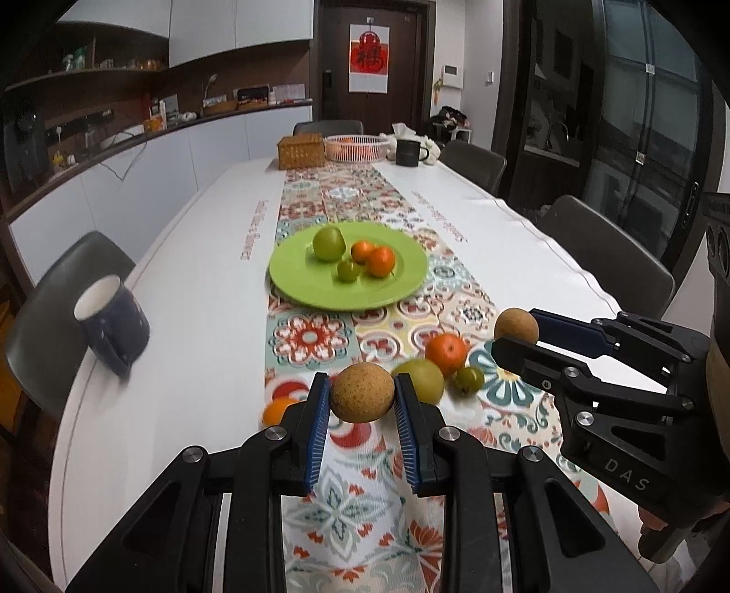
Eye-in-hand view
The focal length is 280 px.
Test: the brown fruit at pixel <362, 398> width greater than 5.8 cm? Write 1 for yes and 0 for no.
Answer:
0
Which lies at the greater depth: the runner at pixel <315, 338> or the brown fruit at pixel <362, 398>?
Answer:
Probably the runner.
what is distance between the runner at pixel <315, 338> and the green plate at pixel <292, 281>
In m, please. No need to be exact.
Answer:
~0.09 m
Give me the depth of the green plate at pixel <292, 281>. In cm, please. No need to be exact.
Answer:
The green plate at pixel <292, 281> sits about 35 cm away.
